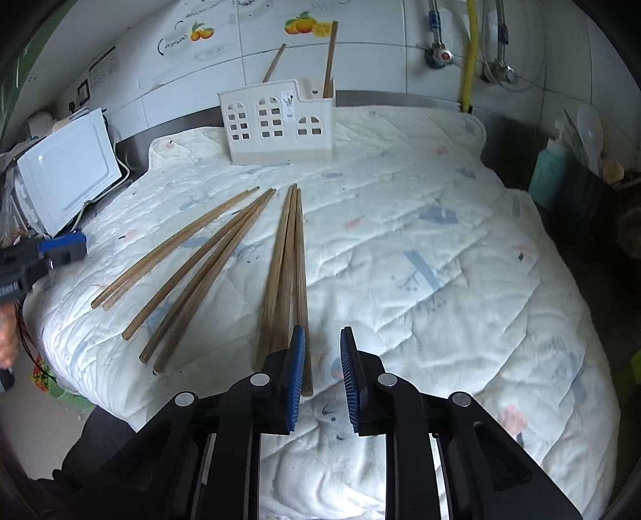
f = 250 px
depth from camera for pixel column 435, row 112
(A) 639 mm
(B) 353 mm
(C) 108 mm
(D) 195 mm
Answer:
(B)
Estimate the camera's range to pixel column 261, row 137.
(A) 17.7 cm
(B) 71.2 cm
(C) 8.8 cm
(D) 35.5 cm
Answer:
(D)
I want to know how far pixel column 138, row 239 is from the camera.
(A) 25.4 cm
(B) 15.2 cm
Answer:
(A)
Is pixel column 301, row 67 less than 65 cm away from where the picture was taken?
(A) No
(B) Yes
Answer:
(B)
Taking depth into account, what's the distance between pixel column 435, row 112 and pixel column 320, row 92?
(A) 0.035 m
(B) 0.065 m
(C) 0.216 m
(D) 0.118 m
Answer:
(C)
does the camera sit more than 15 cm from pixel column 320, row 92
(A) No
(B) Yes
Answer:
(B)
